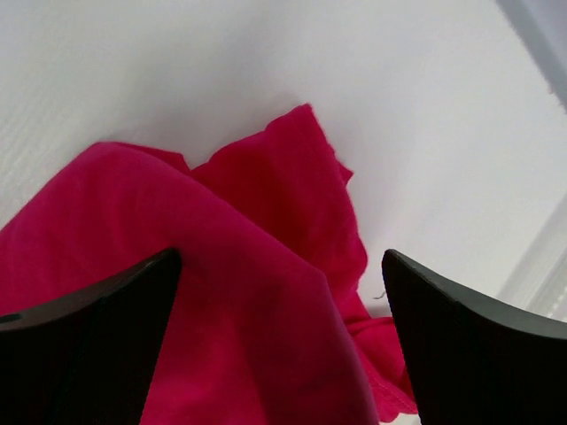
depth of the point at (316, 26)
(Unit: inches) 7.3 inches, roughly.
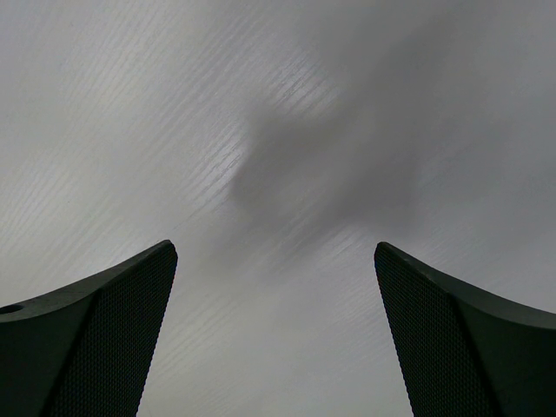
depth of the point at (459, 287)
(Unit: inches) 3.7 inches, roughly.
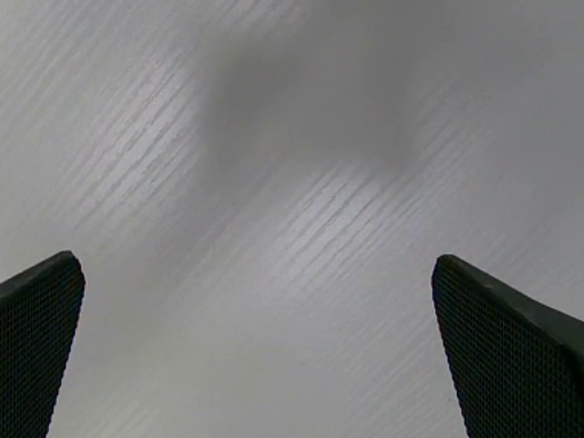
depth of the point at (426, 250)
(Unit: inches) 9.0 inches, roughly.
